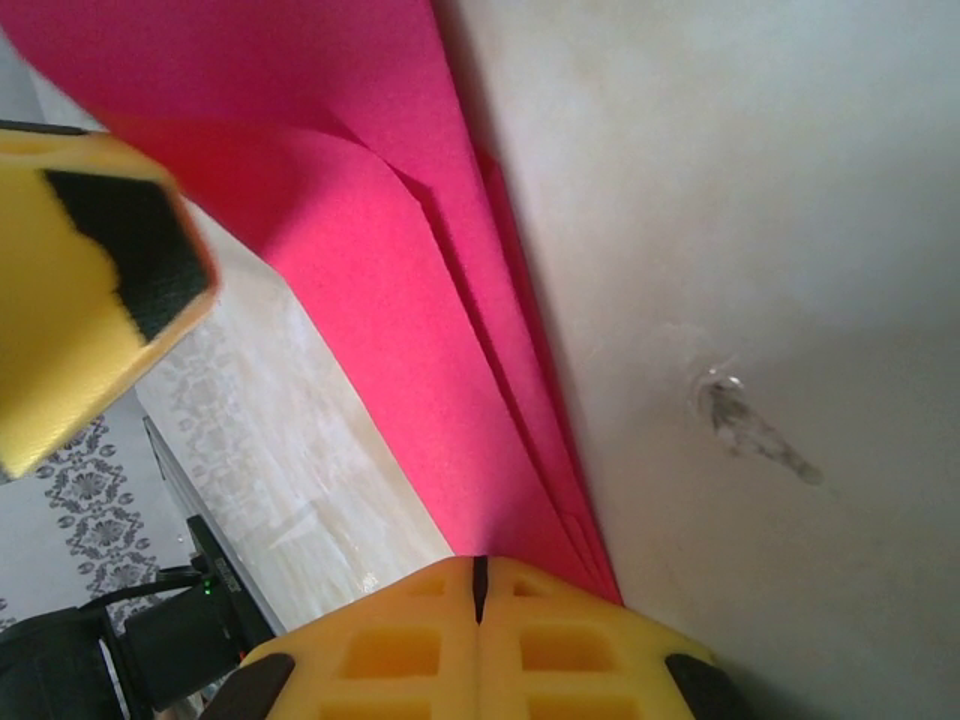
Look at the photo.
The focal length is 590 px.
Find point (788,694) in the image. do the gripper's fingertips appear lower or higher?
In the image, the gripper's fingertips appear higher than point (788,694).
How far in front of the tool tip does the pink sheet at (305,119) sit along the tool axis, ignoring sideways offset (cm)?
About 1.9 cm along the axis.
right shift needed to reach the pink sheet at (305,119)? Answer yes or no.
No.
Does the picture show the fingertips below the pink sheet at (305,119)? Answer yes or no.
Yes.
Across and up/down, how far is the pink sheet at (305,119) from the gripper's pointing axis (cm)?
Move the gripper 2.5 cm left and 6.8 cm up.
